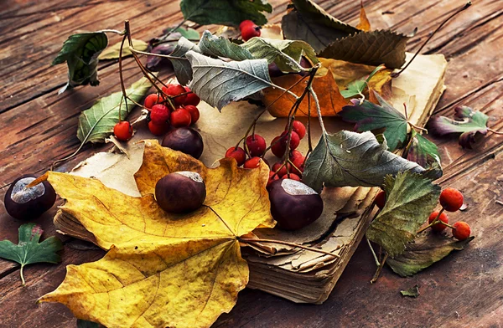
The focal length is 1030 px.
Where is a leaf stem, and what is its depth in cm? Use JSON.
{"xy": [287, 244], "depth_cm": 51.4}
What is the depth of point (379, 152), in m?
0.536
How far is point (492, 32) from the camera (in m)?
0.726
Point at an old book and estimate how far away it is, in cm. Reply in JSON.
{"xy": [336, 212], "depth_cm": 55.0}
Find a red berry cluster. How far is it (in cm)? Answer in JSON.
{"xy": [439, 216], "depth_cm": 55.4}
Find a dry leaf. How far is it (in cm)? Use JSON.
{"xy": [323, 88], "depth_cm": 60.4}
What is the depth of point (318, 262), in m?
0.515
